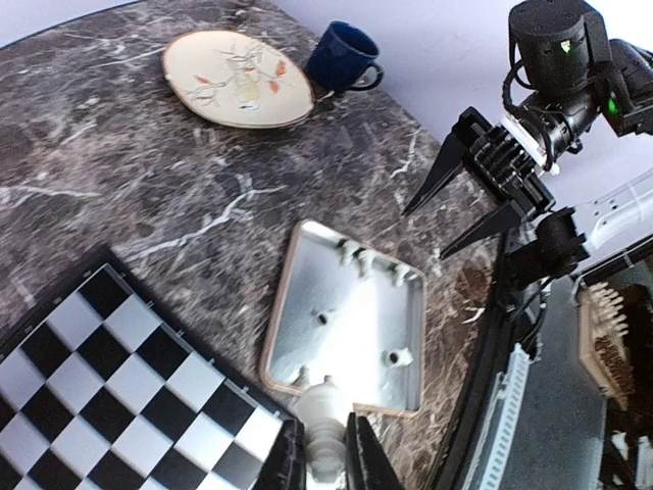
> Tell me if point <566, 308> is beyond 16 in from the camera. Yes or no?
Yes
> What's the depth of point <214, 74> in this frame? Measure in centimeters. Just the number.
39.2
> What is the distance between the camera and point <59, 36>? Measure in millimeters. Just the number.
312
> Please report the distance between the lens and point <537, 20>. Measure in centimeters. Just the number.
17.9
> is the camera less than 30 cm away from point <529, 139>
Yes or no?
Yes
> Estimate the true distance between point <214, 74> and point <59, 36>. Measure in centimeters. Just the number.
22.9
